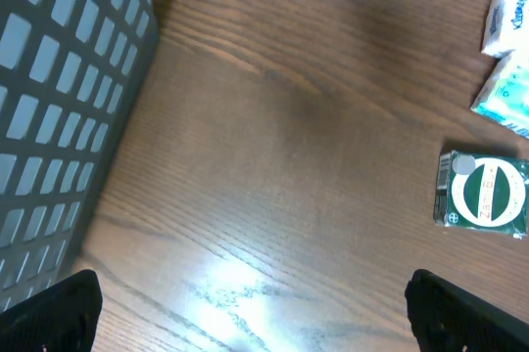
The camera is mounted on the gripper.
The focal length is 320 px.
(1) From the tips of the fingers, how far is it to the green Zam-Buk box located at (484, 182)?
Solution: 25.3 cm
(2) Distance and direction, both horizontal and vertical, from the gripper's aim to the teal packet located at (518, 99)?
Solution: Right by 21.7 cm and up by 1.7 cm
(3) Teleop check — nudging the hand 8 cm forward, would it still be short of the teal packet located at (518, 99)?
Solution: Yes
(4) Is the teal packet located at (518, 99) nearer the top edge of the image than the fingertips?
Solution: Yes
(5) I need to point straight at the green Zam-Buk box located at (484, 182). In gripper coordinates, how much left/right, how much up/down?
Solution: Right by 19.2 cm and down by 4.5 cm
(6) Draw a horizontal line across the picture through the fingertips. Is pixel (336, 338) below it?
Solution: Yes
